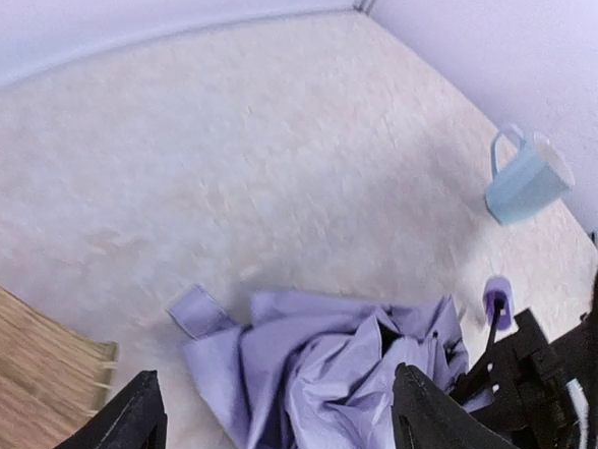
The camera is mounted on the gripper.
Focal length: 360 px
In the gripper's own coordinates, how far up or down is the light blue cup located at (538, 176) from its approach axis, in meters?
down by 0.026
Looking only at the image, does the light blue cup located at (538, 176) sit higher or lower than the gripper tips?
higher
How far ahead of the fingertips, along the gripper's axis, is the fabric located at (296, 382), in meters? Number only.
0.055
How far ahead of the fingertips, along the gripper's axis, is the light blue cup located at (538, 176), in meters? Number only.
0.256
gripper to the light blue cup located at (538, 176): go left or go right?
right
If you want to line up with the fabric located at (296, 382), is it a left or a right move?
right
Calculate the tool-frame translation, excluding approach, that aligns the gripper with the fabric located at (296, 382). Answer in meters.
right by 0.011, down by 0.071
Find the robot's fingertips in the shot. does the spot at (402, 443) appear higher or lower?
lower
